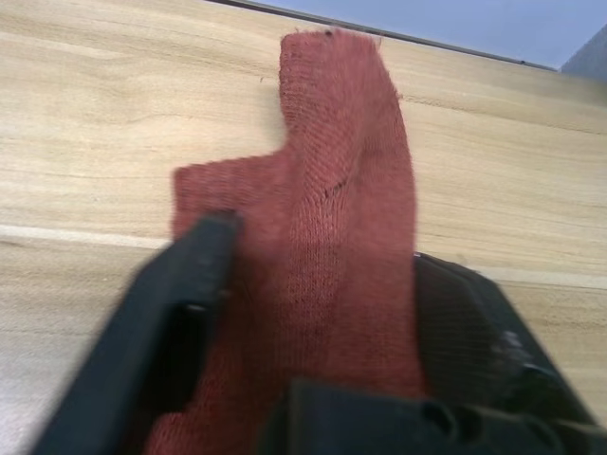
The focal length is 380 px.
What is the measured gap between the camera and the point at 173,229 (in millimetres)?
100

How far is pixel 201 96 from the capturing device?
5.24 inches

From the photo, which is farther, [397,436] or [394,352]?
[394,352]

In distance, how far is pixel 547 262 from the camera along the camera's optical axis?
0.130 m

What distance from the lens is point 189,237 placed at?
0.253 ft

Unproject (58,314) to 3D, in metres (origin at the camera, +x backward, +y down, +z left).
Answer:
(-0.091, 0.022, 0.059)

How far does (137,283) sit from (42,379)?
0.042 metres

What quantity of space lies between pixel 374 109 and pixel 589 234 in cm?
10.2

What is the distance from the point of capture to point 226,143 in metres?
0.124

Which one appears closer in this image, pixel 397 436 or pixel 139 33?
pixel 397 436

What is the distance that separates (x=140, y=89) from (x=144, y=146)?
0.026 m

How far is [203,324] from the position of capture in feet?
0.201

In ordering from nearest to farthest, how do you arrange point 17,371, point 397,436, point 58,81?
1. point 397,436
2. point 17,371
3. point 58,81

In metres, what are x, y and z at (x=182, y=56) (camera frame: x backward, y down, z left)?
(-0.141, -0.064, 0.044)

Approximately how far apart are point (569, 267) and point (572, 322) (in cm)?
2.1

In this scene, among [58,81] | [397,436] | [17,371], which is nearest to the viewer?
[397,436]

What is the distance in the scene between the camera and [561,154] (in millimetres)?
161

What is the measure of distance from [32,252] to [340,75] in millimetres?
95

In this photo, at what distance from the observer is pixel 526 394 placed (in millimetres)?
64

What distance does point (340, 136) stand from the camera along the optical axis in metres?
0.097

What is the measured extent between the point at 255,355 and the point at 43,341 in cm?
5.1

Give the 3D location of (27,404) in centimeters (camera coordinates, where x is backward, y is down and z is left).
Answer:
(-8.1, 3.9, 5.9)

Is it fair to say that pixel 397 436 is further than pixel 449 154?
No
